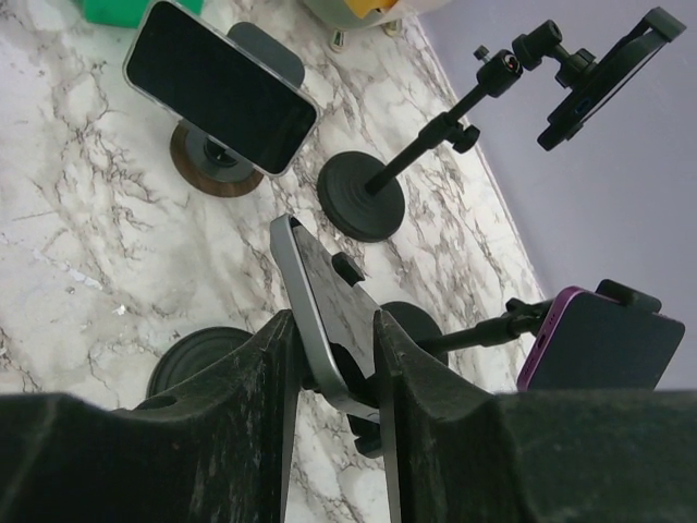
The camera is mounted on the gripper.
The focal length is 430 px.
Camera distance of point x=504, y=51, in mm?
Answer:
about 331 mm
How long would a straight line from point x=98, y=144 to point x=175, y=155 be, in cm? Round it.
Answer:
about 6 cm
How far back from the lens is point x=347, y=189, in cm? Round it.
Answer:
about 47 cm
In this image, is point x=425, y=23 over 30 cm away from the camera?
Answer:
yes
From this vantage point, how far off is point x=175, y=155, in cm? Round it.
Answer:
about 40 cm
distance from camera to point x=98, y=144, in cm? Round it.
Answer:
about 37 cm
